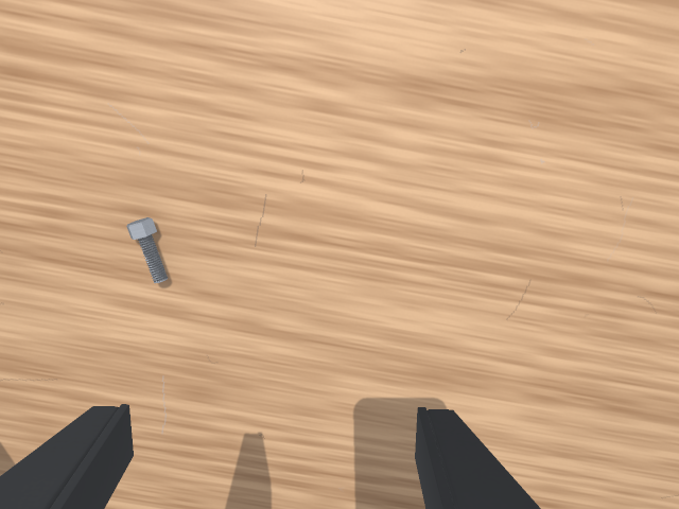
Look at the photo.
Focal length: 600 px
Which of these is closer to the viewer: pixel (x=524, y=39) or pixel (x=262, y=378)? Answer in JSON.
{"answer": "pixel (x=524, y=39)"}

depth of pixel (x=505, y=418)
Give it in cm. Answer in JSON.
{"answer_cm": 21.8}

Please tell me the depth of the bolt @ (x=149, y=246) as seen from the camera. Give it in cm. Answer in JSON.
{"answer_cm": 19.5}

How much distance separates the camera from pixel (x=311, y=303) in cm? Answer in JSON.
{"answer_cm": 20.6}

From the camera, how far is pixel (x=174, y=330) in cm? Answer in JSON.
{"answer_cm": 21.0}

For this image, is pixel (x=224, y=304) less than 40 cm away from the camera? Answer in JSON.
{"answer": true}

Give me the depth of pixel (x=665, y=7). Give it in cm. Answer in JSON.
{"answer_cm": 17.9}

